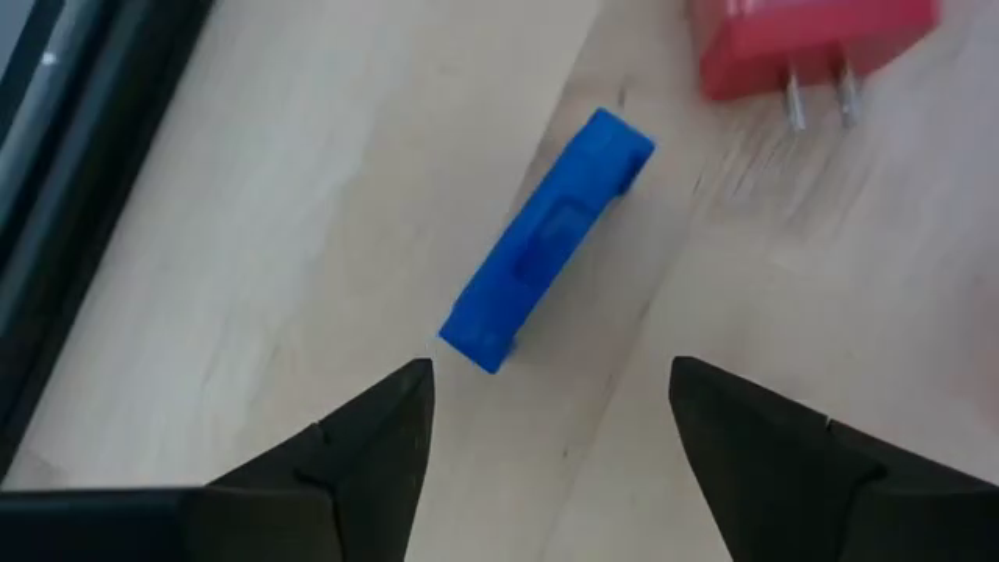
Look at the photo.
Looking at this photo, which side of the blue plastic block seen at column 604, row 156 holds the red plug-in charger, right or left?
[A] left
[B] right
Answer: B
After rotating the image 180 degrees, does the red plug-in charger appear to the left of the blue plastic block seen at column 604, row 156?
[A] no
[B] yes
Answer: B
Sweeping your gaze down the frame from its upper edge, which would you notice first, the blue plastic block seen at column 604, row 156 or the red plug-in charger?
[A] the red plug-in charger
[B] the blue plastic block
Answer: A
